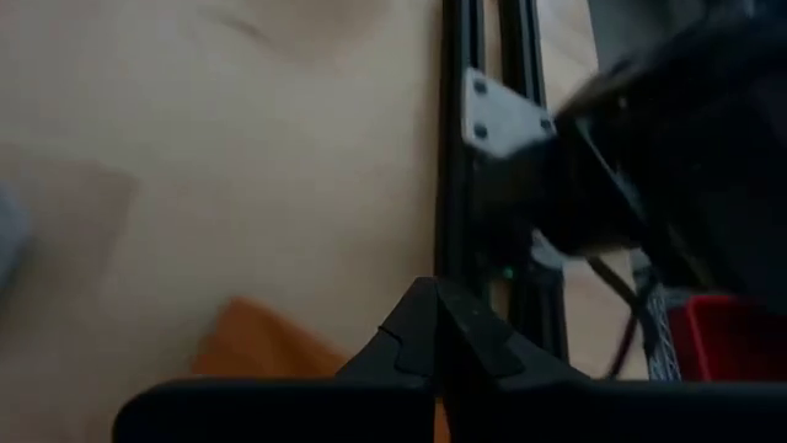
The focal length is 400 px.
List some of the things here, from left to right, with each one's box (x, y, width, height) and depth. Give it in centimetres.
- gray object: [0, 190, 30, 100]; 12.2 cm
- orange cloth: [192, 298, 257, 145]; 13.6 cm
- black metal rail: [434, 0, 50, 289]; 24.3 cm
- black metal rail: [498, 0, 70, 361]; 20.6 cm

